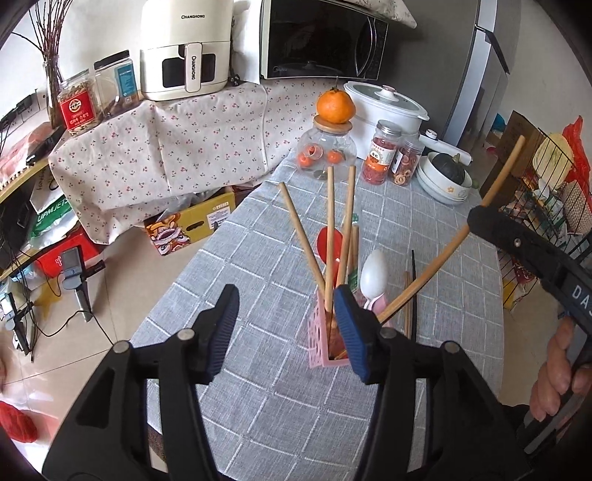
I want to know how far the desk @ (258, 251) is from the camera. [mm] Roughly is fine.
360

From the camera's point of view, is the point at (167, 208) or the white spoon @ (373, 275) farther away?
point at (167, 208)

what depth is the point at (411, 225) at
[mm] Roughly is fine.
426

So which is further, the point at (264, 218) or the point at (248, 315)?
point at (264, 218)

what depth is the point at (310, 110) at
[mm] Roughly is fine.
646

